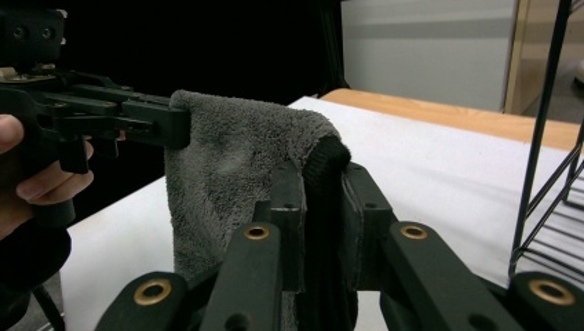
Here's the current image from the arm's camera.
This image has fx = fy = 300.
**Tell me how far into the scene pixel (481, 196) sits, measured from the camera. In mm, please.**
Roughly 305 mm from the viewpoint.

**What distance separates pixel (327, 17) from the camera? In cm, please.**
Maybe 144.3 cm.

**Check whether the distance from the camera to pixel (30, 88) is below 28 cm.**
Yes

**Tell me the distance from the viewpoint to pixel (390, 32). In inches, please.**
58.0 in.

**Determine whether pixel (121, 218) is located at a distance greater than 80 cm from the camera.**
No

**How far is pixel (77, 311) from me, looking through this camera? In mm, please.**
Approximately 316 mm.

